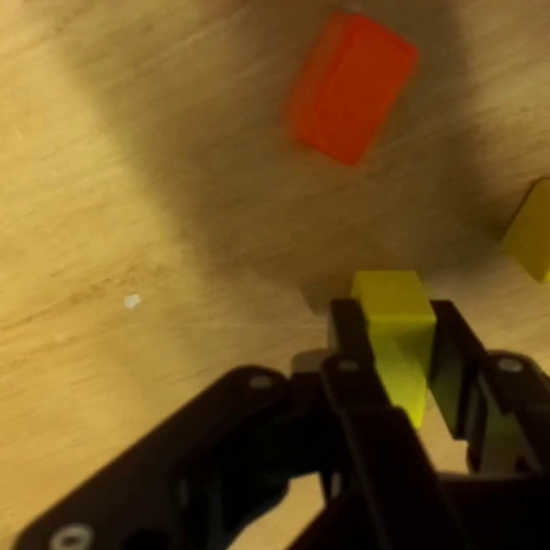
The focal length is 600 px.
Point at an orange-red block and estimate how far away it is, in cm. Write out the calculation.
Location: (361, 59)
Edge pixels: (315, 146), (381, 25)
Apparent span = √((381 - 315)² + (146 - 25)²) = 138 px
True span ≈ 2.7 cm
Depth = focal length × true span / apparent span = 600 × 2.7 / 138 = 11.7 cm
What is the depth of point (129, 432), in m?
0.206
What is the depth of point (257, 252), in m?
0.177
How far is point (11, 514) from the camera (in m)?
0.219
